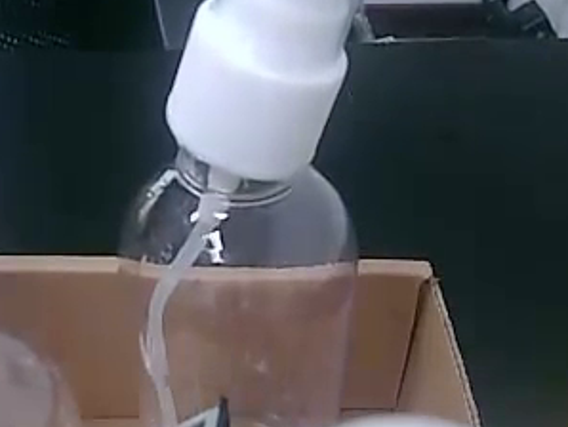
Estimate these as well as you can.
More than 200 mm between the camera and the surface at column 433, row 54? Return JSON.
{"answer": true}
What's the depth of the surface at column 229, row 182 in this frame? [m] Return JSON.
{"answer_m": 0.127}
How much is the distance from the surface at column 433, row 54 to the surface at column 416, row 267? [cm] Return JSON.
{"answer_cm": 20.3}
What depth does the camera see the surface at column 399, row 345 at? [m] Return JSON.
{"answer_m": 0.214}
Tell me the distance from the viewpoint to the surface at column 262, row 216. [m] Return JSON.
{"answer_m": 0.131}
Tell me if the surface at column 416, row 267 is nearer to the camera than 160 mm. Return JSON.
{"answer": false}
